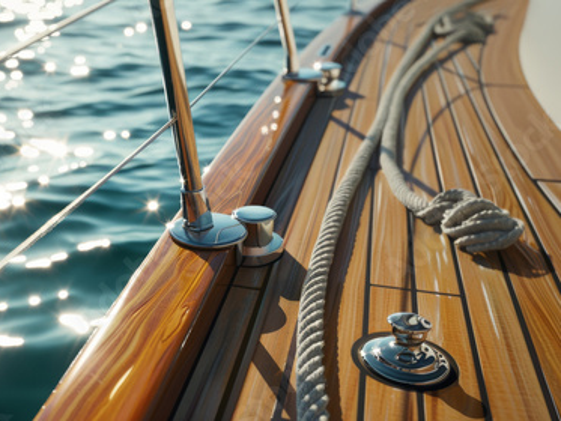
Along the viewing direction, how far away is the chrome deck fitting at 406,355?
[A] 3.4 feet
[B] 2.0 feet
A
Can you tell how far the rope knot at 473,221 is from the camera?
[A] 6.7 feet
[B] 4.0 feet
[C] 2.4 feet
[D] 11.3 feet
B
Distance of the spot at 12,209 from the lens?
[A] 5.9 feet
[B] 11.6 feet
A
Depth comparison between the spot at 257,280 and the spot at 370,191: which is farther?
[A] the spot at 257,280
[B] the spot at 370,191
B
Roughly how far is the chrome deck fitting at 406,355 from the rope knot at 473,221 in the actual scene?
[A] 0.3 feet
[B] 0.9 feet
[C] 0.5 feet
B
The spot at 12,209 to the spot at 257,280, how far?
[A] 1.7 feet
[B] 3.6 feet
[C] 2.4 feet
C
